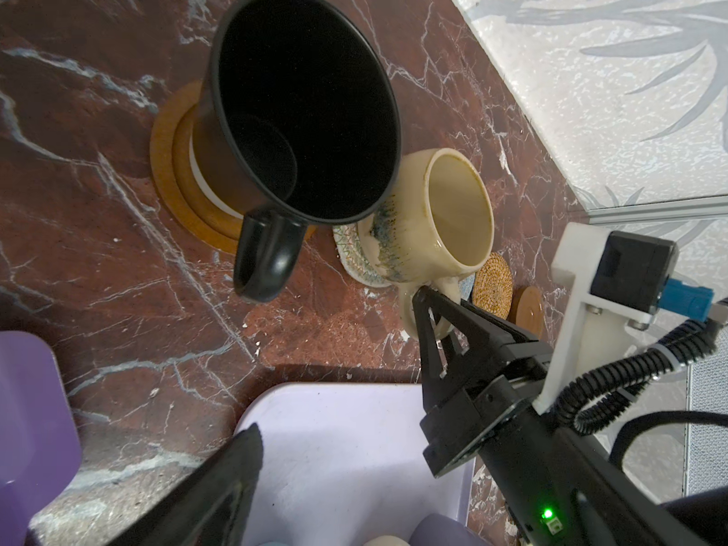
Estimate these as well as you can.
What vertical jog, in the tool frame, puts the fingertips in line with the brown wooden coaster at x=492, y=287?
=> down 5.0 inches
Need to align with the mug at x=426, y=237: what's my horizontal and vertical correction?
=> right 0.6 inches and up 0.6 inches
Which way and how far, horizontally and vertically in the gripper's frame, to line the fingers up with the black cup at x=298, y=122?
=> left 2.6 inches and up 3.1 inches
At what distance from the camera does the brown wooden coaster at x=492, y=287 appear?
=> about 17.3 inches
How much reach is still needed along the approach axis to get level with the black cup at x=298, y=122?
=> about 6.2 inches
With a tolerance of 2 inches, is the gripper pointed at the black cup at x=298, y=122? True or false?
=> false
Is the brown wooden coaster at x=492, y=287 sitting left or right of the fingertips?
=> right
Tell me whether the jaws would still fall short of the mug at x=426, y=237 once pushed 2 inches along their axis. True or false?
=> true
